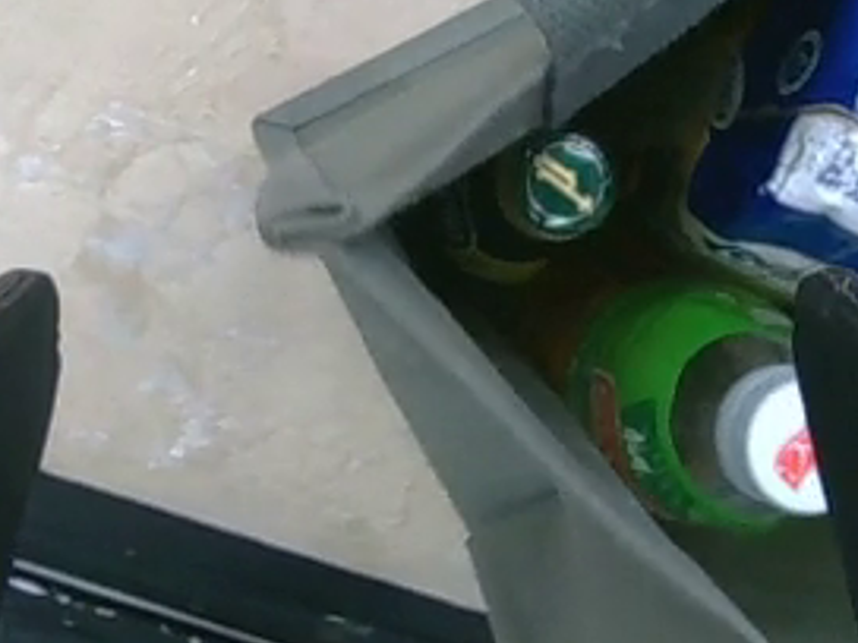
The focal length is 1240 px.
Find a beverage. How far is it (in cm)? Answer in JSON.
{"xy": [682, 386], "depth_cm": 29.2}
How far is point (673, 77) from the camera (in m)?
0.332
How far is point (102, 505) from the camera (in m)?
0.461
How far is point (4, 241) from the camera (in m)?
0.460
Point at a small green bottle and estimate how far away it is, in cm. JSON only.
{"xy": [544, 190], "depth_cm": 29.3}
